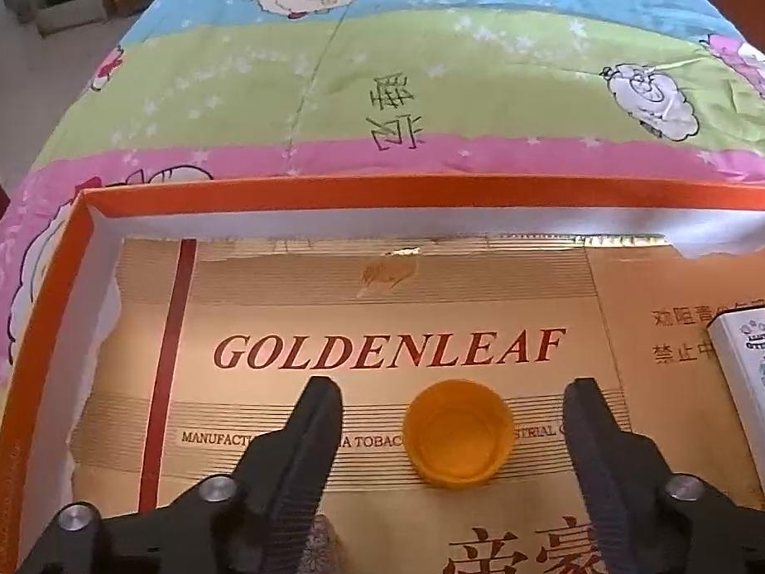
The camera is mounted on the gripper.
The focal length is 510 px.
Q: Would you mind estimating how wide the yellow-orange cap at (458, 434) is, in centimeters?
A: The yellow-orange cap at (458, 434): about 3.1cm.
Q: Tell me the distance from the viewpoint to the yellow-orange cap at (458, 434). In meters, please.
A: Around 0.137m.
